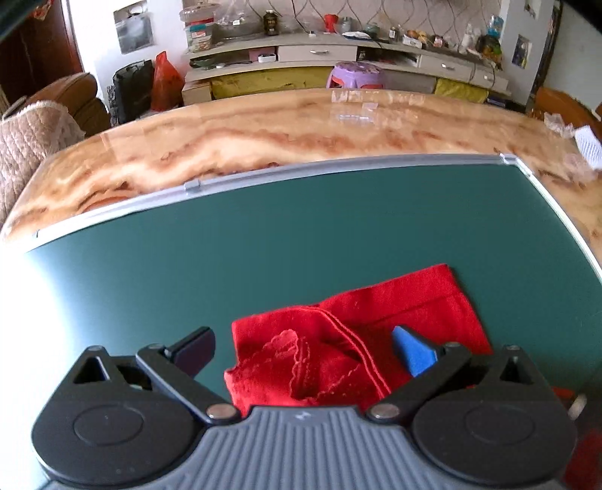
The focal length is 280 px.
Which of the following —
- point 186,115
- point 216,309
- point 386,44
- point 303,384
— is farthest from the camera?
point 386,44

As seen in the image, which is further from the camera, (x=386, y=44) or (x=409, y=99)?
(x=386, y=44)

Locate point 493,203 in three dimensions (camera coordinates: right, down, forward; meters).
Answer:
(0.208, -0.064, 0.257)

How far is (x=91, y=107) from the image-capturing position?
2.684ft

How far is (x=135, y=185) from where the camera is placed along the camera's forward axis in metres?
0.275

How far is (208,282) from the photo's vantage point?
193 millimetres

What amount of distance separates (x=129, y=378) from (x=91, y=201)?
11.37 inches

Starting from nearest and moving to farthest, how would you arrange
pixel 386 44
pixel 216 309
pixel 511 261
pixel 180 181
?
1. pixel 216 309
2. pixel 511 261
3. pixel 180 181
4. pixel 386 44

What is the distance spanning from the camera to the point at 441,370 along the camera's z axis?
0.075 m

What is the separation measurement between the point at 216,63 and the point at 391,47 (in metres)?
1.106

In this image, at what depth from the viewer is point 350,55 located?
1.367m

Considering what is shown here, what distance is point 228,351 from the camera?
16.4 centimetres

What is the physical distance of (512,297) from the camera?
0.188m

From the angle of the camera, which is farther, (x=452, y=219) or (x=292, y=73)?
(x=292, y=73)

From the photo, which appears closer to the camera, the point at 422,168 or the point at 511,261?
the point at 511,261

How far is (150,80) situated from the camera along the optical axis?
49.76 inches

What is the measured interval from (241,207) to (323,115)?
224mm

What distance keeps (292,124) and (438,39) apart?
2.044 metres

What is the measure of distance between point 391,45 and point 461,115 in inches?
57.76

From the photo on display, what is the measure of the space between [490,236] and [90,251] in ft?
1.253

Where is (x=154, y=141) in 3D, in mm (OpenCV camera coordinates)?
(-215, -170, 331)

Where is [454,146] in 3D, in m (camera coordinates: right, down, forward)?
(0.214, -0.165, 0.341)

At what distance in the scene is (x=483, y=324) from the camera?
0.174 meters
